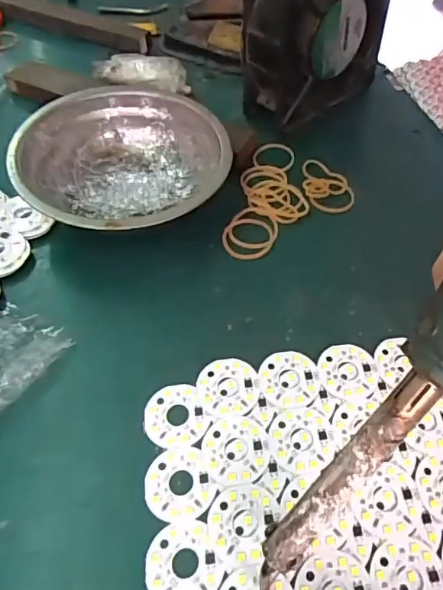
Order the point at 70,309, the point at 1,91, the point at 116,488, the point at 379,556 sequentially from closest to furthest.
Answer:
1. the point at 379,556
2. the point at 116,488
3. the point at 70,309
4. the point at 1,91

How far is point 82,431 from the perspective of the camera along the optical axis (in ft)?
0.79

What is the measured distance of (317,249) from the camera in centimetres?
30.1

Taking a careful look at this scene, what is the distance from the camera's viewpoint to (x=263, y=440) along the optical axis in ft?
0.76

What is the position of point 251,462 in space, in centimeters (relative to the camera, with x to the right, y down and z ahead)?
(1.4, 7.5, 22.6)

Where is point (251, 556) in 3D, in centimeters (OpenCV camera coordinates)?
(1.3, 10.5, 20.4)

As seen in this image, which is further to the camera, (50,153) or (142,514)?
(50,153)

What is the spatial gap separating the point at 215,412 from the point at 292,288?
0.09 metres

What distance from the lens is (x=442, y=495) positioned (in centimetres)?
21.4

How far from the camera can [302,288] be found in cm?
28.5

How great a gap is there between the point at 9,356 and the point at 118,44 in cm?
31.8

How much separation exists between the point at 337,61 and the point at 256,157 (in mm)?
96

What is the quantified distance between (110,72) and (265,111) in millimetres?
128

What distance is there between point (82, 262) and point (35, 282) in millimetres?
28

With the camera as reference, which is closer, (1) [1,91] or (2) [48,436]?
(2) [48,436]

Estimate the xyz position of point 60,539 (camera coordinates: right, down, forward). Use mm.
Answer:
(-64, 98, 214)

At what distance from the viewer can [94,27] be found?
0.44 metres

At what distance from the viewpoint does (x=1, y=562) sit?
0.688 ft

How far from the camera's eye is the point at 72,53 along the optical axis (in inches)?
18.38

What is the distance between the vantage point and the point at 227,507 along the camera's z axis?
21.6 cm

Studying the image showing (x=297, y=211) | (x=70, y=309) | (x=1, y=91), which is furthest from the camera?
(x=1, y=91)

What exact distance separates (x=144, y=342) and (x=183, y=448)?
0.204 feet

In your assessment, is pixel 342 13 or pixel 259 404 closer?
pixel 259 404
